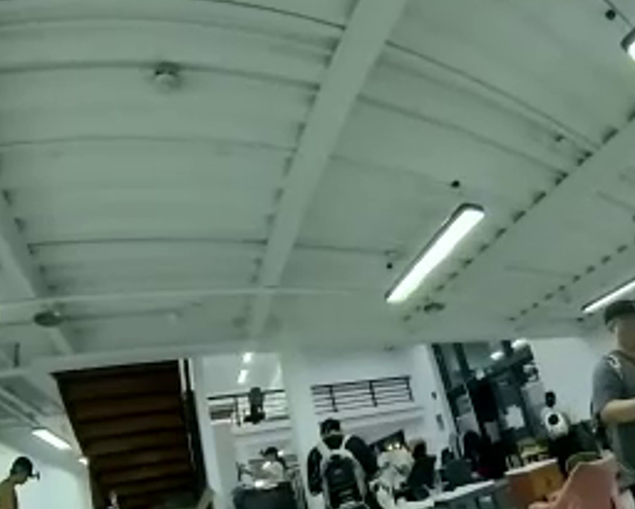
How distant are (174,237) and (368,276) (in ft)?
5.30

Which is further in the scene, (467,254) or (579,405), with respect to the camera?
(579,405)

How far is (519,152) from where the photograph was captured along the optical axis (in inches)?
90.13

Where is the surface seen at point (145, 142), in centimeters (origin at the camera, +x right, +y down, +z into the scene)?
(-84.5, -57.5, 192.2)

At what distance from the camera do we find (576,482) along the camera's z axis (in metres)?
1.75

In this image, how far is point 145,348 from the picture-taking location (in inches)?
125.60

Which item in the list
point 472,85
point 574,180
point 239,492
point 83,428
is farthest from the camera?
point 83,428

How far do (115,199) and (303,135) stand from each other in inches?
43.10

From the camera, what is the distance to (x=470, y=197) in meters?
2.62

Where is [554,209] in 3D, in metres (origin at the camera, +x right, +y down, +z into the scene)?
(1.766, -0.444, 2.614)

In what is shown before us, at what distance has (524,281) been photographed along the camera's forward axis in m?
3.76

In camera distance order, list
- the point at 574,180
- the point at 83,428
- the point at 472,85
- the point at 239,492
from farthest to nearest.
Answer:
1. the point at 83,428
2. the point at 239,492
3. the point at 574,180
4. the point at 472,85

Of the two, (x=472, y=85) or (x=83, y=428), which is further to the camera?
(x=83, y=428)

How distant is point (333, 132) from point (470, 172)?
1.06 metres

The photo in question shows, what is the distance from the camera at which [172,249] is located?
2602 mm

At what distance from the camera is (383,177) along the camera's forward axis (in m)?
2.38

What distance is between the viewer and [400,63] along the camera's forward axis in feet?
5.82

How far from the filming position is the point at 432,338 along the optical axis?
160.78 inches

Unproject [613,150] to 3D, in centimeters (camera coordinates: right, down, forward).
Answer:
(190.7, -85.0, 214.6)

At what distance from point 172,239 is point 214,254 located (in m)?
0.32

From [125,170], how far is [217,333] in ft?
6.07

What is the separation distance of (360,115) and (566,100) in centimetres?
119.3

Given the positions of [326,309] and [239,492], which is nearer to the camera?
[239,492]
